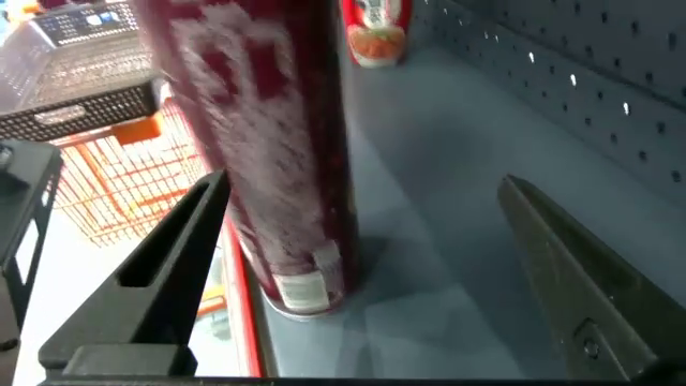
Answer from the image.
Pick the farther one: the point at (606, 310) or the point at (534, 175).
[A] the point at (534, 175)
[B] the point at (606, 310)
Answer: A
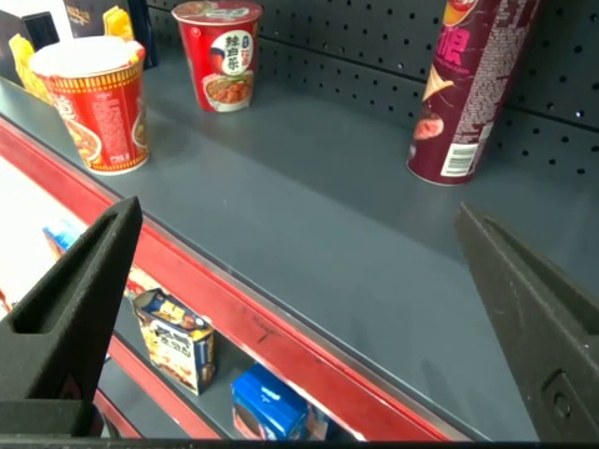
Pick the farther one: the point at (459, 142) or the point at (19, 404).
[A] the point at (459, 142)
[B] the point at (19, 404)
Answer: A
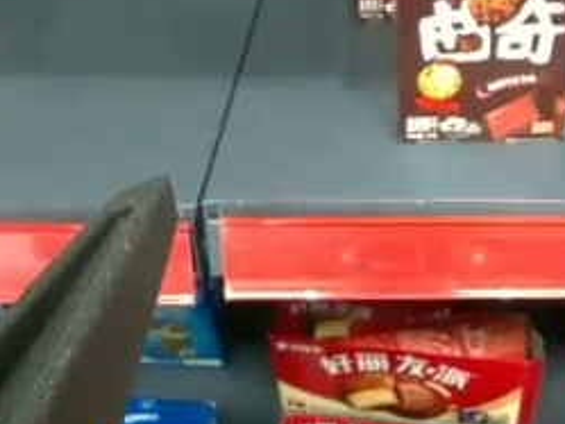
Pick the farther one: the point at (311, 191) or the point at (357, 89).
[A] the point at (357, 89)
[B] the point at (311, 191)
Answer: A
